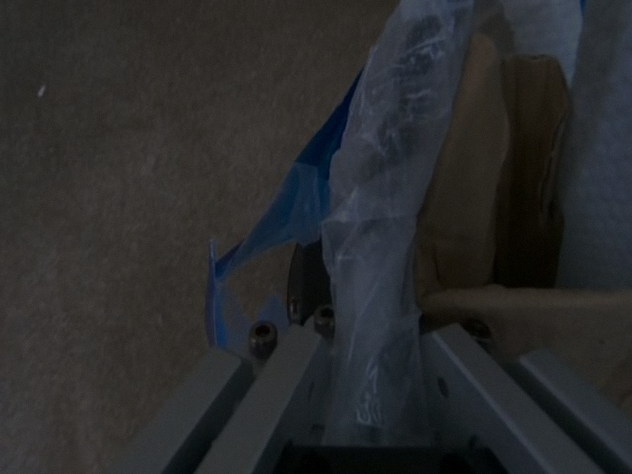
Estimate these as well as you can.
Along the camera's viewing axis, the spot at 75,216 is 15.2 inches out.
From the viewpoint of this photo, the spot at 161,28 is 18.1 inches away.
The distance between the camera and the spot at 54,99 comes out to 16.6 inches.
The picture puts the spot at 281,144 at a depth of 16.8 inches.
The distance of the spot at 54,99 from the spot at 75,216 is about 5.3 inches.
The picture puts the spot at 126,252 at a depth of 14.9 inches.
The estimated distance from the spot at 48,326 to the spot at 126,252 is 3.9 inches.
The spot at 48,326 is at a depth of 14.0 inches.
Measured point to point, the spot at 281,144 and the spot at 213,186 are 3.8 inches apart.
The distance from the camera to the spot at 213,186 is 16.0 inches.
